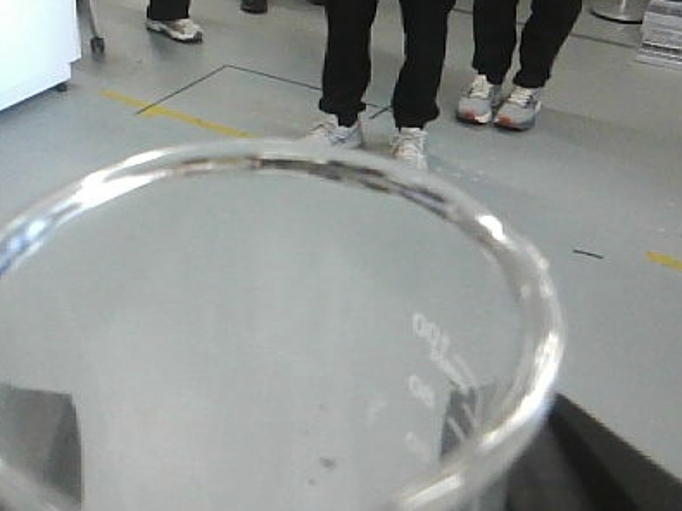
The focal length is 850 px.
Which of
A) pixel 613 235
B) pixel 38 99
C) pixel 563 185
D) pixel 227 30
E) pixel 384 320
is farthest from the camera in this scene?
pixel 227 30

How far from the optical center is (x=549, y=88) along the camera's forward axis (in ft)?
10.195

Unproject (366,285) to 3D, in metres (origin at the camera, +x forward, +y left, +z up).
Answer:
(0.125, -0.004, -0.004)

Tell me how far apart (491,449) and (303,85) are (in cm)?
298.5

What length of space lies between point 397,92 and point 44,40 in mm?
1161

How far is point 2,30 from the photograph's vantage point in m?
2.494

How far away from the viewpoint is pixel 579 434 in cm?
10.1

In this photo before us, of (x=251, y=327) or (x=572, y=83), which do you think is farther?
(x=572, y=83)

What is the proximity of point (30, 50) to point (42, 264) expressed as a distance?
9.078 feet

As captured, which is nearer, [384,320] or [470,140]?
[384,320]

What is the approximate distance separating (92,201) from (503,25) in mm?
2748

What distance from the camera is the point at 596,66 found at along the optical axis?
10.942ft

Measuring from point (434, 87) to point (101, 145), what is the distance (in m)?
0.999

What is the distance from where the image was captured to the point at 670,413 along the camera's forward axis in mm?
1753

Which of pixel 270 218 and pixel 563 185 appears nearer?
pixel 270 218

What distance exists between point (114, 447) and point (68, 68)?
291.2 centimetres

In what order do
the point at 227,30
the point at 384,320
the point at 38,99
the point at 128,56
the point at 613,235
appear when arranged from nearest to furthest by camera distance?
1. the point at 384,320
2. the point at 613,235
3. the point at 38,99
4. the point at 128,56
5. the point at 227,30

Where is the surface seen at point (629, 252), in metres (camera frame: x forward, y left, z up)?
(2.239, -0.723, 0.009)

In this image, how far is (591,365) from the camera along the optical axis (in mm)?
1852

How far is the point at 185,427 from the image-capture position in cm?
12.6

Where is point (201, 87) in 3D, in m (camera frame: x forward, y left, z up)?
(2.939, 0.489, 0.592)

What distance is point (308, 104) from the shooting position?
2.866 meters

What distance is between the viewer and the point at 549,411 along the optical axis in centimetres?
10.3
